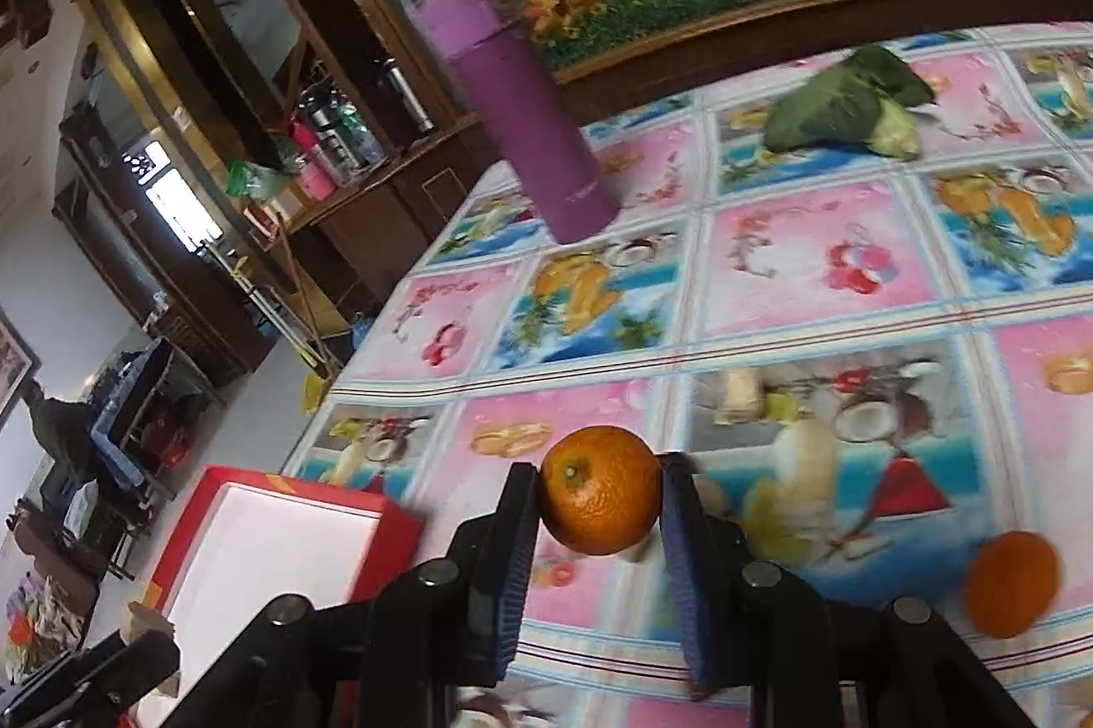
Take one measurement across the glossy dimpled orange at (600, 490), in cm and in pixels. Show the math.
Actual size ≈ 3.2 cm
Edge pixels: (600, 425), (600, 556)
Size in pixels = 556 − 425 = 131 px
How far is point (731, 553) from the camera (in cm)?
8.7
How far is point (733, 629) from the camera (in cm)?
7.0
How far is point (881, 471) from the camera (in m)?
0.17
